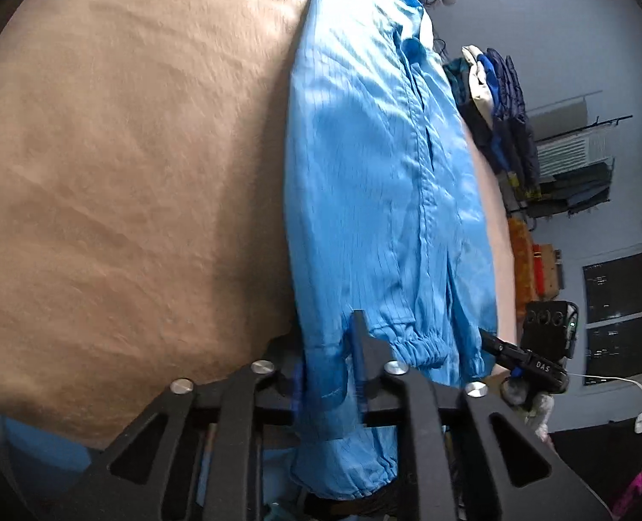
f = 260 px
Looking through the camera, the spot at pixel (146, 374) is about 7.3 centimeters away.
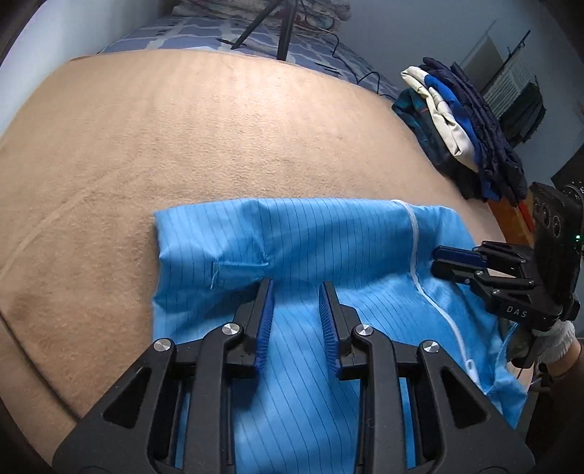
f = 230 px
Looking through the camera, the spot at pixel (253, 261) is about 10.7 centimeters away.
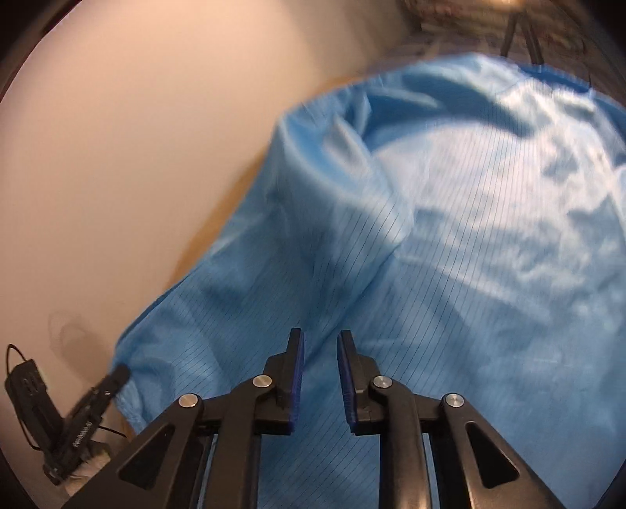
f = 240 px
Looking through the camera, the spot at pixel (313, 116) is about 20.3 centimeters away.
